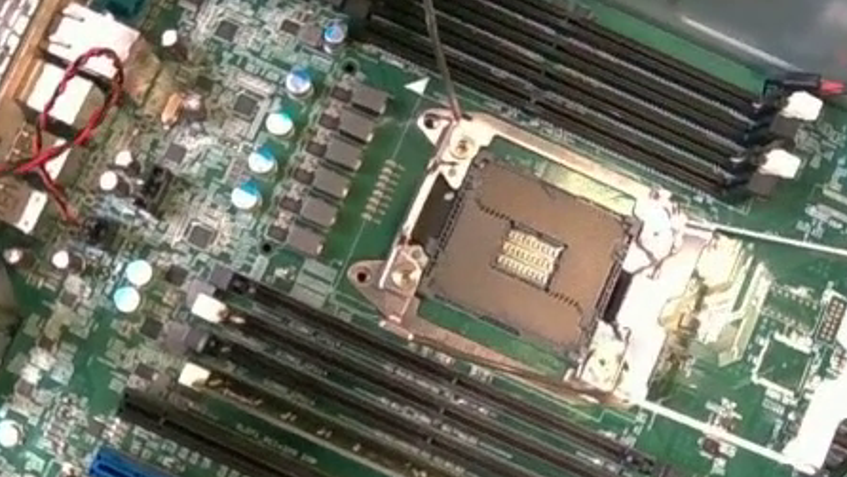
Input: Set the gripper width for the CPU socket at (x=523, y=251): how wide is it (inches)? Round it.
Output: 3
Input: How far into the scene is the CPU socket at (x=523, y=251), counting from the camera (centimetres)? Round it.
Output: 25
